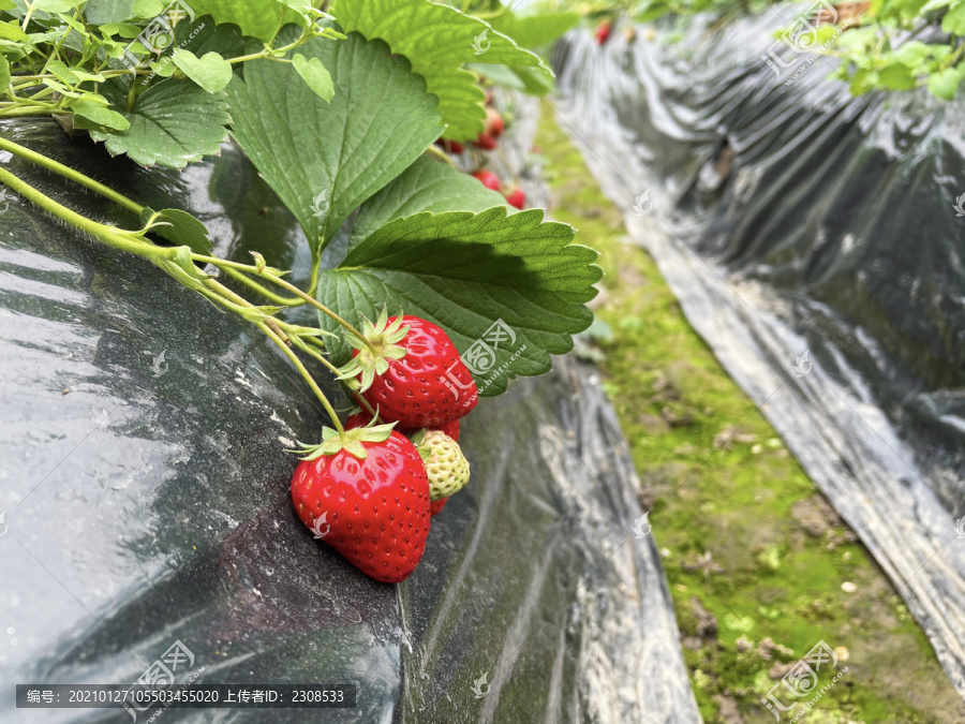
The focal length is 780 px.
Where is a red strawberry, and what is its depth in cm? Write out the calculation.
Pixel: (366, 500)
Opposite edges: (324, 430), (411, 572)
Span in the image = sqrt((411 - 324)**2 + (572 - 430)**2) = 167 px
Actual span ~ 4.1 cm
Depth = focal length * actual span / span in the image = 780 * 4.1 / 167 = 19.1 cm
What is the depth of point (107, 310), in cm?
19.9
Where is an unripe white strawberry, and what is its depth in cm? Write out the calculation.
Pixel: (442, 462)
Opposite edges: (428, 430), (454, 492)
Span in the image = sqrt((454 - 428)**2 + (492 - 430)**2) = 67 px
Actual span ~ 1.9 cm
Depth = focal length * actual span / span in the image = 780 * 1.9 / 67 = 22.1 cm
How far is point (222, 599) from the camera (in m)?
0.182
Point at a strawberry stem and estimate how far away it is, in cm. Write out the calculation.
Pixel: (285, 286)
Opposite edges: (191, 254), (373, 349)
Span in the image = sqrt((373 - 191)**2 + (349 - 254)**2) = 205 px
Actual span ~ 5.0 cm
Depth = focal length * actual span / span in the image = 780 * 5.0 / 205 = 19.0 cm
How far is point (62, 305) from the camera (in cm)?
19.3
